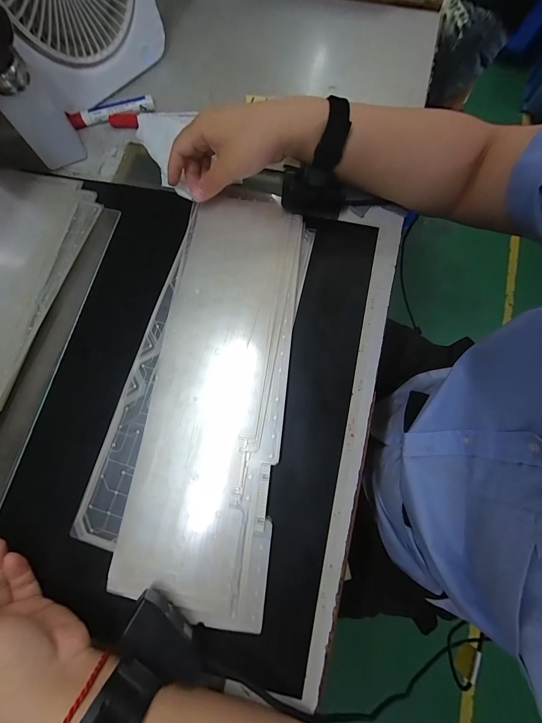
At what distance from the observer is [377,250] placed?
1.161 feet

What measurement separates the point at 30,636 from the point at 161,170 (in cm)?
48.1

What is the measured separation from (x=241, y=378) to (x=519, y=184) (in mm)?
315

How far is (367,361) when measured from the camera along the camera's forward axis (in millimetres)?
318

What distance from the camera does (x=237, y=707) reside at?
23.1 cm

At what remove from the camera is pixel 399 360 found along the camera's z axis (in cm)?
56.9

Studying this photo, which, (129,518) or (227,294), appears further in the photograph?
(227,294)

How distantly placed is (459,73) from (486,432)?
1164mm

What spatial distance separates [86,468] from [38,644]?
34.2cm

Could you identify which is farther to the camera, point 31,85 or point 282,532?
point 31,85

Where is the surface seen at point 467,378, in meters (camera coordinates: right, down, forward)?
(0.224, 0.020, 0.331)

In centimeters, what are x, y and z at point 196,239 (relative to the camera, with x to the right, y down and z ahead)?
(-9.0, -14.6, 34.8)

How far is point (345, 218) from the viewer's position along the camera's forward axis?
362mm

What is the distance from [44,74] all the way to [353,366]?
51.6 centimetres

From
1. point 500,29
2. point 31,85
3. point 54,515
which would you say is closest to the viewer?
point 31,85

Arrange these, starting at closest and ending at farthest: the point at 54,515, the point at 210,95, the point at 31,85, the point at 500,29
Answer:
the point at 31,85 → the point at 210,95 → the point at 54,515 → the point at 500,29

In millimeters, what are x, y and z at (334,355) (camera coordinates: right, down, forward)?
(67, -6, 307)

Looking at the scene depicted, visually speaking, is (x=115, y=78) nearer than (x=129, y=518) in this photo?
No

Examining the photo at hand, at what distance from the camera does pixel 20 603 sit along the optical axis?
9.87 inches

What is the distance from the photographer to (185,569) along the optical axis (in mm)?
261

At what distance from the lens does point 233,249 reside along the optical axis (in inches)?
13.64

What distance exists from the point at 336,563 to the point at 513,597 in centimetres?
13.2

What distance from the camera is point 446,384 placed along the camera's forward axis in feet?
1.126
